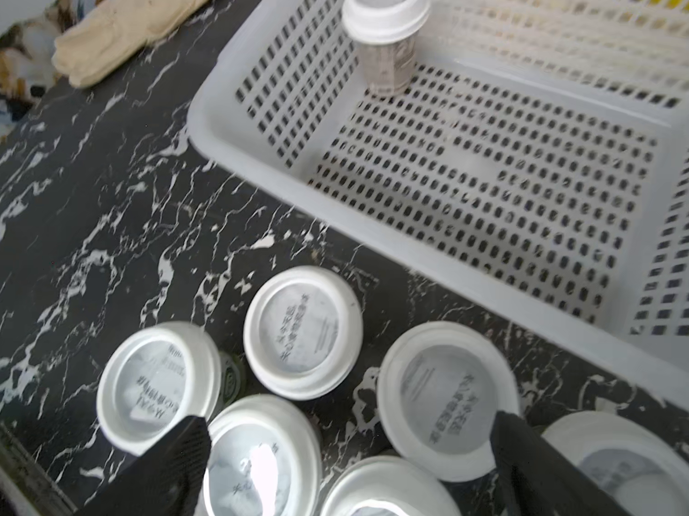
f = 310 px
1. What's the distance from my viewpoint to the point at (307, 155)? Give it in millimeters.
Close to 297 millimeters.
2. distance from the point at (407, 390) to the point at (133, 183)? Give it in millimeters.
343 millimeters
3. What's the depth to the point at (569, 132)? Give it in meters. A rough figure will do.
Roughly 0.26 meters.
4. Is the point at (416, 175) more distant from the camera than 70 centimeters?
no
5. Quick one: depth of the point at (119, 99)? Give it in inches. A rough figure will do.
About 15 inches.
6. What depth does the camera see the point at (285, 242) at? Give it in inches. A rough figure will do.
11 inches or so.
